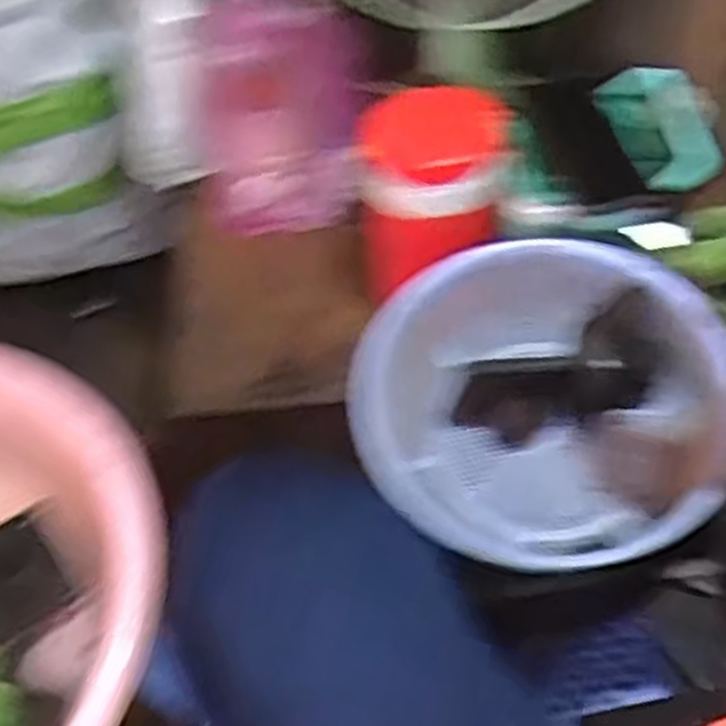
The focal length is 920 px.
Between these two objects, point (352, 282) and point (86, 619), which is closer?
point (86, 619)

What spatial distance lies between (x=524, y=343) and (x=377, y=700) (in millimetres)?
319

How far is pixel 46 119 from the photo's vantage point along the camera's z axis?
1.234 m

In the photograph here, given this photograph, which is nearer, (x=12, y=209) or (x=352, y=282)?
(x=352, y=282)

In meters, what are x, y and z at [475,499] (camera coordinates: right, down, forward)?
(0.085, 0.104, 0.696)

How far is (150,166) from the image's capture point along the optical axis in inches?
41.08

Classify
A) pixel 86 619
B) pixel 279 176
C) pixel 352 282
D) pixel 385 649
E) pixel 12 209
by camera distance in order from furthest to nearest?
pixel 12 209, pixel 279 176, pixel 352 282, pixel 385 649, pixel 86 619

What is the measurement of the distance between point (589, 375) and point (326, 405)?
24.4 centimetres

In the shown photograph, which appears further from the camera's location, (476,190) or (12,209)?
(12,209)

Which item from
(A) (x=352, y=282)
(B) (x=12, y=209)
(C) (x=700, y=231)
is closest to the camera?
(C) (x=700, y=231)

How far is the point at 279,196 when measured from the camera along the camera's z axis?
0.977 metres

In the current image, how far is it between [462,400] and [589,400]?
0.101 metres

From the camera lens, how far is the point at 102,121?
48.08 inches

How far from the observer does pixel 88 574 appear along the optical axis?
27.79 inches

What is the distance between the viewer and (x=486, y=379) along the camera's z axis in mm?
743

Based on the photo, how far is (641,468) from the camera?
0.711m

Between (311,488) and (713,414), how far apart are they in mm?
341

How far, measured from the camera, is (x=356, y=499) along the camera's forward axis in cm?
80.6

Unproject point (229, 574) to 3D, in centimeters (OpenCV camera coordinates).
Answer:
(-11.2, 17.7, 77.1)

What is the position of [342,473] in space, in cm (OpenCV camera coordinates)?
(-1.8, 9.8, 81.1)

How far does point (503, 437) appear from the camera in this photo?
28.50 inches

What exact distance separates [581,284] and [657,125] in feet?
0.472

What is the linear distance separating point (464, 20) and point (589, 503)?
431 mm
